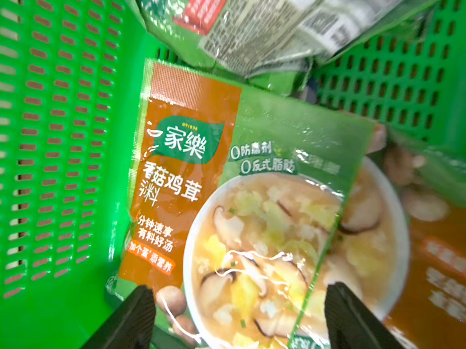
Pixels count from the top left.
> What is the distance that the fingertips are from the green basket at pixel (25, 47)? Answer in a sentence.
It's 14.5 centimeters.
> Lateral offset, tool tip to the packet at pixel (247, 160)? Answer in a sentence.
That's 0.2 centimeters right.
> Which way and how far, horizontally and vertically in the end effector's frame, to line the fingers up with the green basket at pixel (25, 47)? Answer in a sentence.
You'd move 10.4 centimeters left and 7.8 centimeters up.
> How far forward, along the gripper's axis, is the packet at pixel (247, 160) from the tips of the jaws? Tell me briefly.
Estimated 5.1 centimeters.
